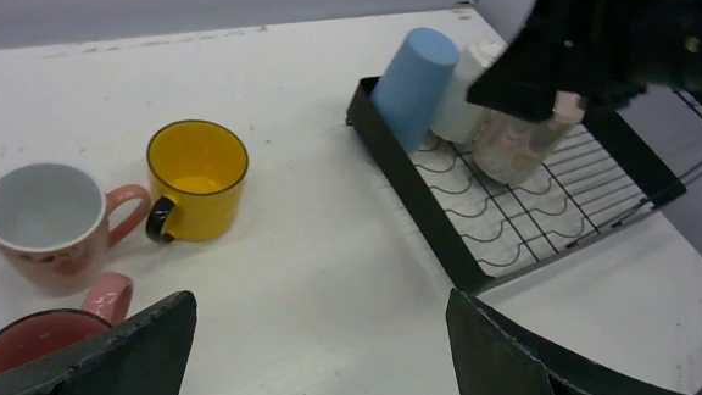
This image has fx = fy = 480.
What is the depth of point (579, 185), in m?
0.67
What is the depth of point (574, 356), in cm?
8.9
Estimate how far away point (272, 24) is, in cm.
69.3
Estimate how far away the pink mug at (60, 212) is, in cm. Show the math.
Physical size ≈ 8.4 cm
Edges: (15, 267), (91, 176)
Size in the image = √((91 − 15)² + (267 − 176)²) = 119 px
Distance from the camera = focal length × physical size ÷ size in the image = 480 × 8.4 ÷ 119 = 33.9 cm
